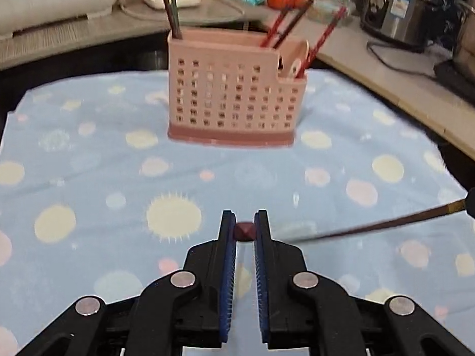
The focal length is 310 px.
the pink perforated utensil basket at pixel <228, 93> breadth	182mm.
